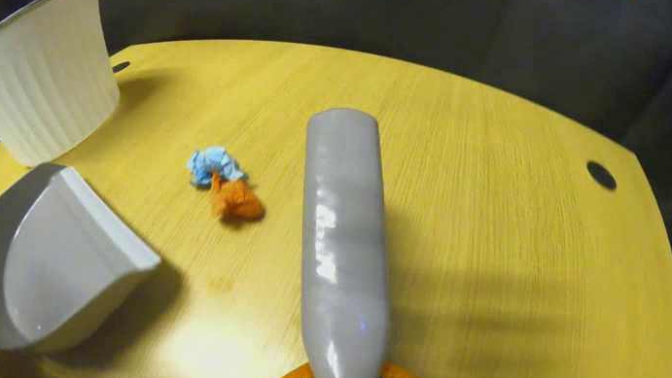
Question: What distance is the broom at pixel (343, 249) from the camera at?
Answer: 4.7in

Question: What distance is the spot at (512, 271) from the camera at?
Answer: 8.5in

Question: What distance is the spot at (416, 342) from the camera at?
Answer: 7.1in

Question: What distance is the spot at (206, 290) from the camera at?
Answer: 7.8in

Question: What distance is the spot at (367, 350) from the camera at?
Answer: 3.9in

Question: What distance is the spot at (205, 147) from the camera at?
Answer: 11.6in

